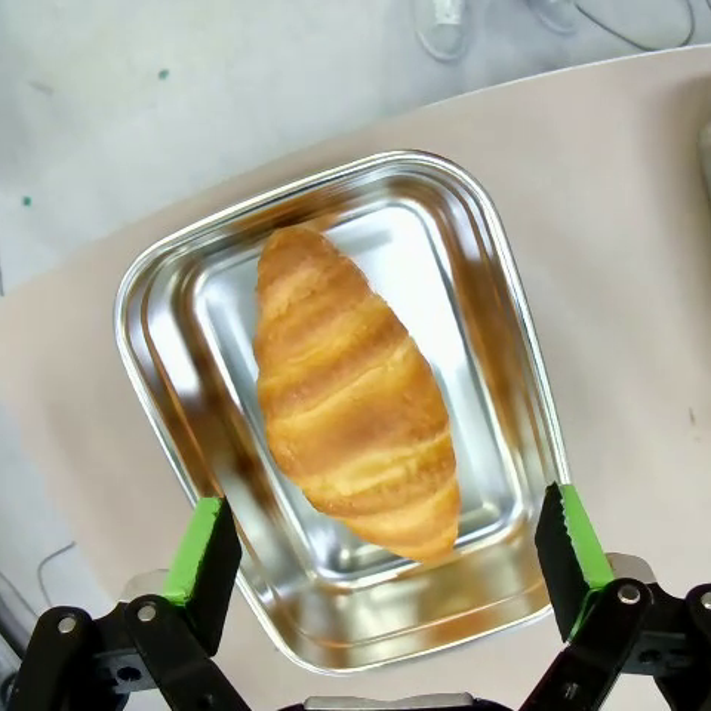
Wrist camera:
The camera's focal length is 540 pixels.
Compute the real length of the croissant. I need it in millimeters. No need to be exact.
130 millimetres

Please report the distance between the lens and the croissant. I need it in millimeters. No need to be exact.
181 millimetres

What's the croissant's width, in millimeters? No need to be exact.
62 millimetres

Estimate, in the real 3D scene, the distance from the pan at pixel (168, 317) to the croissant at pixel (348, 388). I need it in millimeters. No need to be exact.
73 millimetres

